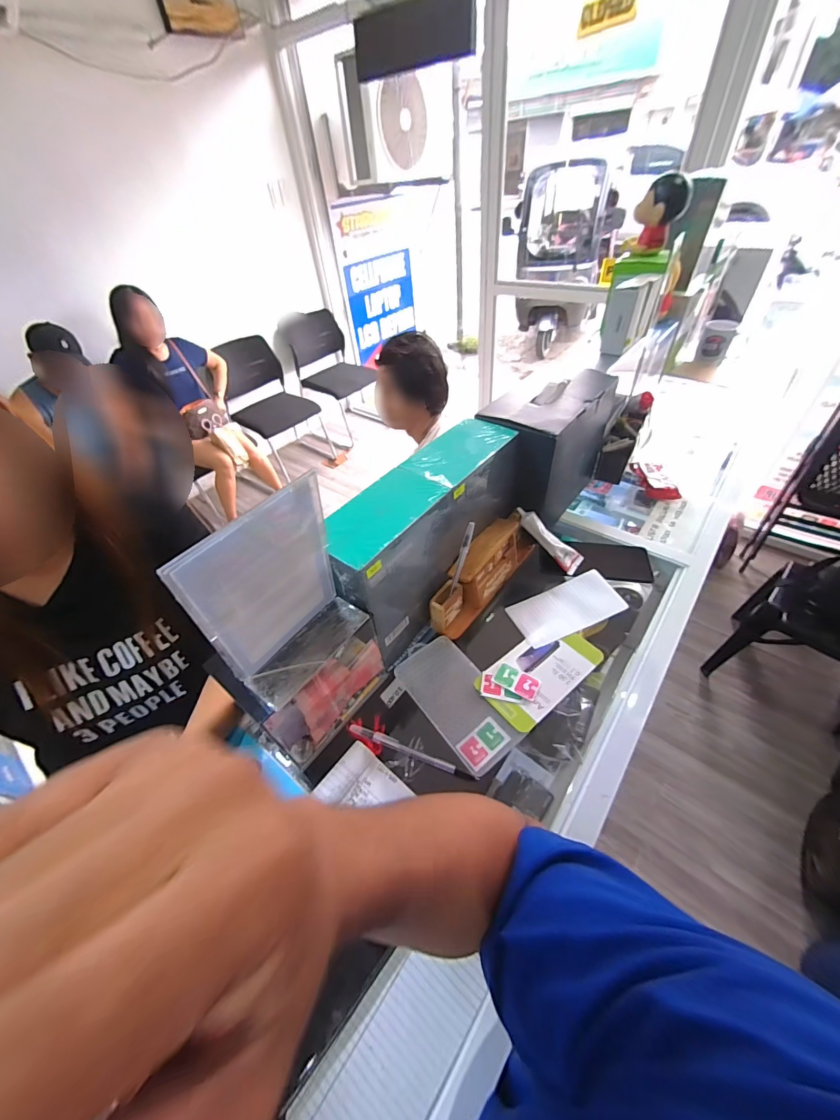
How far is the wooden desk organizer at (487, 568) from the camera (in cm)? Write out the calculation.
Edges: (521, 516), (431, 626)
Actual size across the line of sight ≈ 21.2 cm
Size in pixels = √((521 - 431)² + (626 - 516)²) = 142 px
Focal length ≈ 390 px
Distance = focal length × actual size / size in pixels = 390 × 21.2 / 142 = 58.2 cm
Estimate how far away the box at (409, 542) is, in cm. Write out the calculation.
Edges: (490, 423), (351, 604)
Actual size across the line of sight ≈ 32.0 cm
Size in pixels = √((490 - 351)² + (604 - 423)²) = 228 px
Distance = focal length × actual size / size in pixels = 390 × 32.0 / 228 = 54.7 cm
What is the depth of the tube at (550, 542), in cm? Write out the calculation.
Edges: (519, 508), (577, 569)
Actual size across the line of sight ≈ 13.4 cm
Size in pixels = √((577 - 519)² + (569 - 508)²) = 84 px
Distance = focal length × actual size / size in pixels = 390 × 13.4 / 84 = 62.2 cm
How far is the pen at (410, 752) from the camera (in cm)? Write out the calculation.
Edges: (349, 725), (457, 775)
Actual size across the line of sight ≈ 13.7 cm
Size in pixels = √((457 - 349)² + (775 - 725)²) = 119 px
Distance = focal length × actual size / size in pixels = 390 × 13.7 / 119 = 44.9 cm
